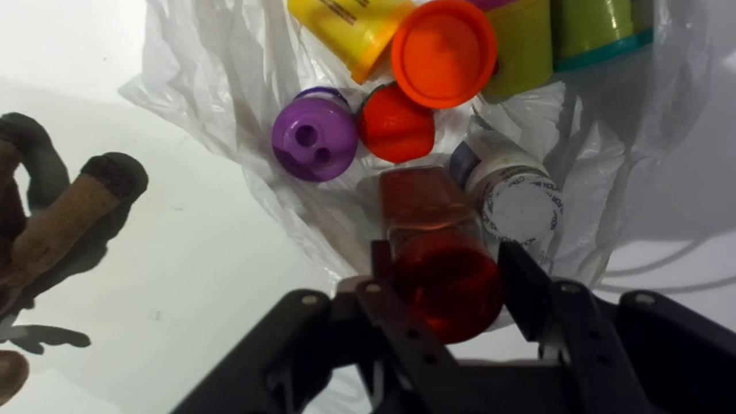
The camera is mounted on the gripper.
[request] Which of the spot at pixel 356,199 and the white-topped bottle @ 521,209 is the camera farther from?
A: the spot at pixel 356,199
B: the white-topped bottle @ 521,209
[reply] A: the spot at pixel 356,199
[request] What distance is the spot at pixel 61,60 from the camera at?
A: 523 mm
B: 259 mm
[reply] B: 259 mm
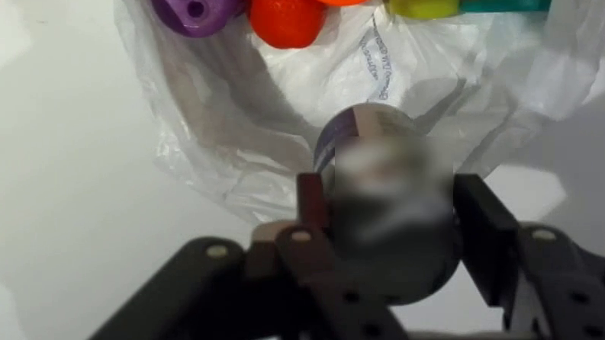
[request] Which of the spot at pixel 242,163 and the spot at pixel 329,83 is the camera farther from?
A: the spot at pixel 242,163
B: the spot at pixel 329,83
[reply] B: the spot at pixel 329,83
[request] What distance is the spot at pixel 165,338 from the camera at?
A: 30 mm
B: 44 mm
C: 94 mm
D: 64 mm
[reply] C: 94 mm
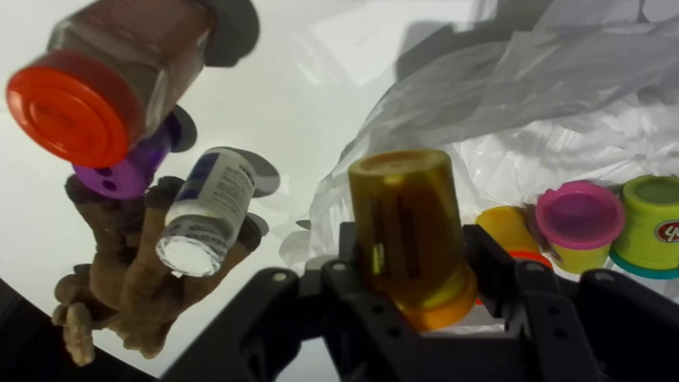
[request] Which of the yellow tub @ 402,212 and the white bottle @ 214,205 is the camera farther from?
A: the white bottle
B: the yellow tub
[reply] A: the white bottle
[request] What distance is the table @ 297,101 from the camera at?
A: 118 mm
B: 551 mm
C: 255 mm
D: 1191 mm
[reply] C: 255 mm
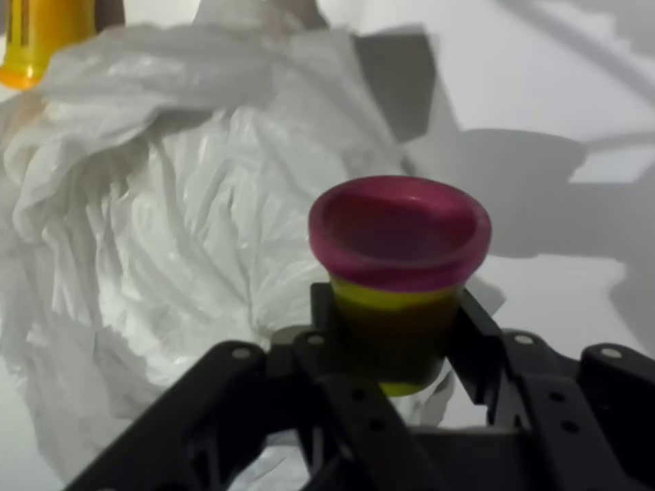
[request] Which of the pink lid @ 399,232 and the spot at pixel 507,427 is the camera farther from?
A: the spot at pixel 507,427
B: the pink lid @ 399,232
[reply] B: the pink lid @ 399,232
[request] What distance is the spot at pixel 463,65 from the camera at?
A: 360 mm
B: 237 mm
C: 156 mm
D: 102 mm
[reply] B: 237 mm
